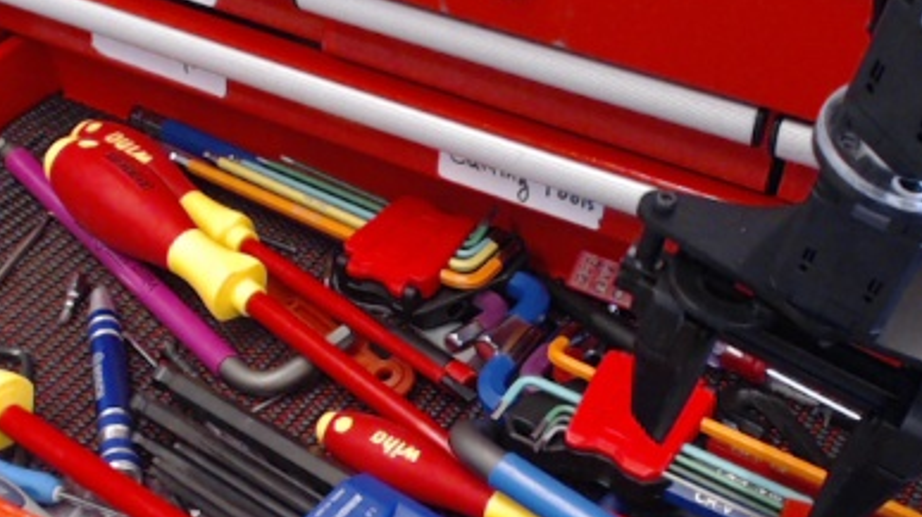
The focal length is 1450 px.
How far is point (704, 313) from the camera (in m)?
0.36
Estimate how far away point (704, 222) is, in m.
0.35
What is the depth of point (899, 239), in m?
0.31
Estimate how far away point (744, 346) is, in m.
0.36
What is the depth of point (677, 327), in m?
0.35
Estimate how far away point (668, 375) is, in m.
0.37
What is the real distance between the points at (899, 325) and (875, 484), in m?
0.04
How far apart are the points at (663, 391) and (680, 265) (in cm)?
3.5
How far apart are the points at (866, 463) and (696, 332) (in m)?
0.05
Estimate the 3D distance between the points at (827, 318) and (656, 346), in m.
0.05
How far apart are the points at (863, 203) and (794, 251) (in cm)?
2.9
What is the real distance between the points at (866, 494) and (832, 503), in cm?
1.1
